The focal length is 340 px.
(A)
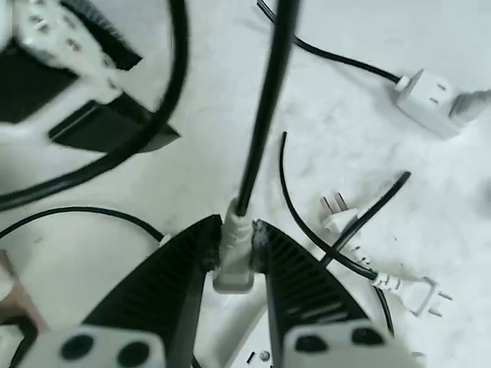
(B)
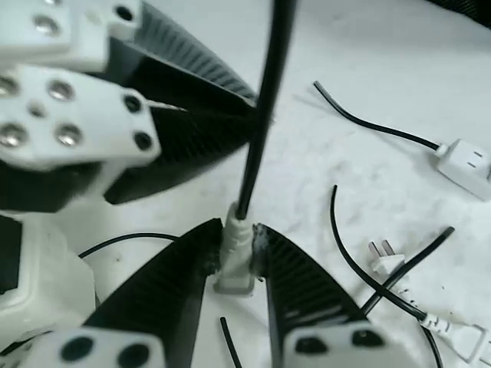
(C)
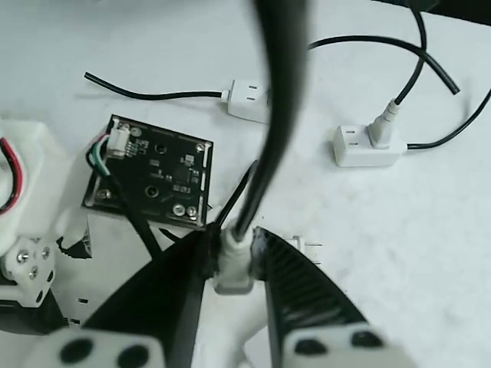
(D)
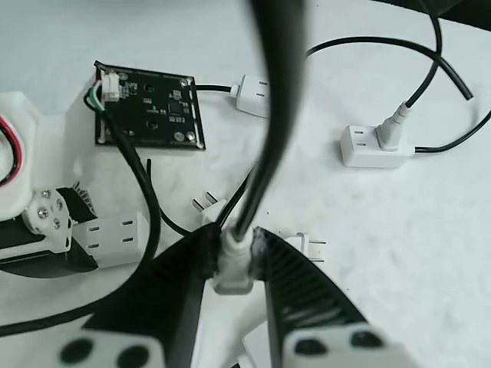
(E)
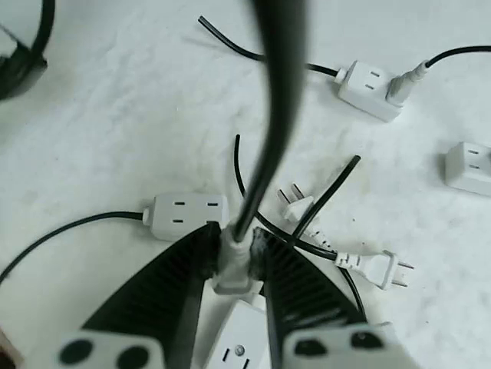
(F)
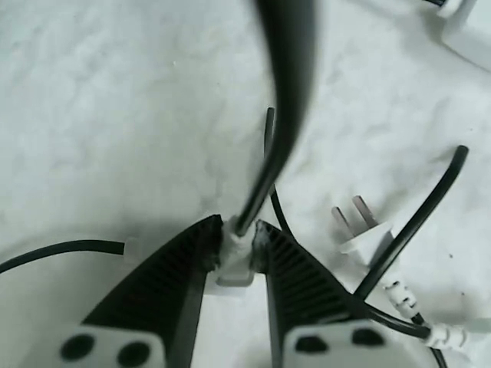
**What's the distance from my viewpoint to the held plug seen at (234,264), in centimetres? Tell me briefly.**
Depth: 12.7 cm.

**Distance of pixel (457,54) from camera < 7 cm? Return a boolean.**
False

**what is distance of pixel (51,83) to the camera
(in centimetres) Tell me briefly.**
Close to 16.2 cm.

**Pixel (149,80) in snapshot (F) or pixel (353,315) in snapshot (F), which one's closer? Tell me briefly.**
Pixel (353,315) in snapshot (F), I think.

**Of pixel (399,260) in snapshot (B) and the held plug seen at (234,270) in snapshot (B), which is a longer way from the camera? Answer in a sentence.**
The more distant is pixel (399,260) in snapshot (B).

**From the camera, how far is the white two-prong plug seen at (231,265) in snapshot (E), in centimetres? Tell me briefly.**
Depth: 12.5 cm.

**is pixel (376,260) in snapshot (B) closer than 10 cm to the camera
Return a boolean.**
False

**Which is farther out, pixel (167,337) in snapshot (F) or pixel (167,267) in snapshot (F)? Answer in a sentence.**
Pixel (167,267) in snapshot (F) is the farther one.

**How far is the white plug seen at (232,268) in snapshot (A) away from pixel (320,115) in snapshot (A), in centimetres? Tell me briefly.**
Roughly 16.5 cm.

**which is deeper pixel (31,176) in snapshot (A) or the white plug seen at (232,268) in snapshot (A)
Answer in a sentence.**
The more distant is pixel (31,176) in snapshot (A).

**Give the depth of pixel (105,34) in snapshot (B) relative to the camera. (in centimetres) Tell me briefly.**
Depth: 8.9 cm.

